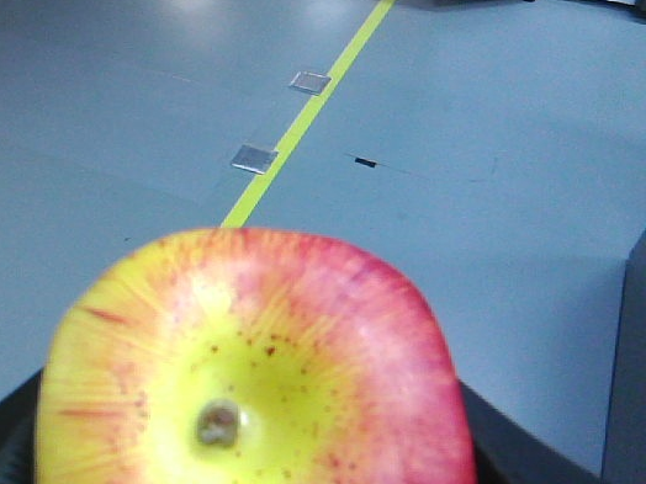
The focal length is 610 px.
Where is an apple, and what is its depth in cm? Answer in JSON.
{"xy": [249, 403], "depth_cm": 9.3}
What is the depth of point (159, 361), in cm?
9.1
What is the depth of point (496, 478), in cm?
8.6
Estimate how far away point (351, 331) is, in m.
0.094
